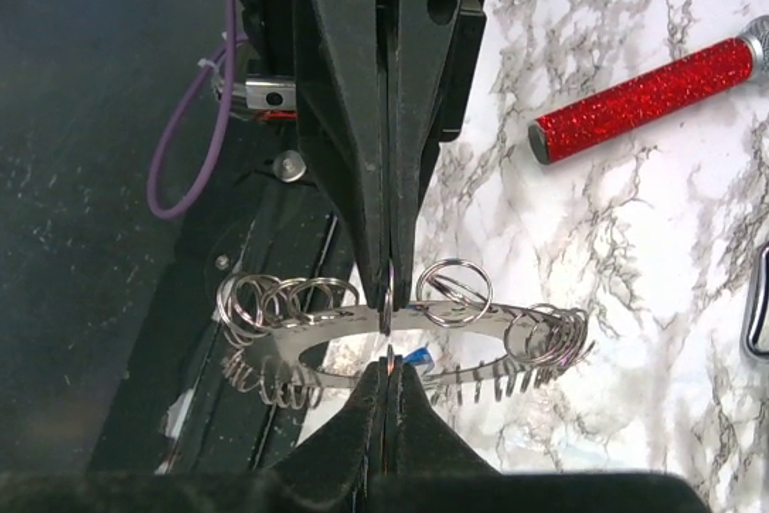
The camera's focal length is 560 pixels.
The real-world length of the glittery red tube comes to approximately 190 mm.
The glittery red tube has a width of 35 mm.
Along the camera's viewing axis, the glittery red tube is 445 mm out.
